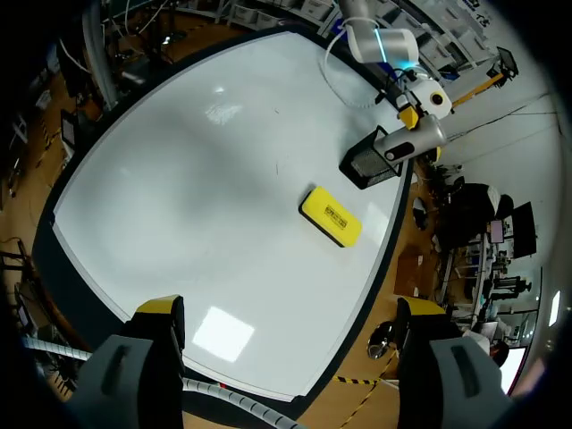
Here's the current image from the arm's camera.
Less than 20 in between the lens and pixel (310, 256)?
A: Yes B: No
A
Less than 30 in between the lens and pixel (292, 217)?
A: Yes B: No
A
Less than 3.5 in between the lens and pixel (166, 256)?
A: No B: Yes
A
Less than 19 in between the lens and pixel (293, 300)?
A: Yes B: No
A
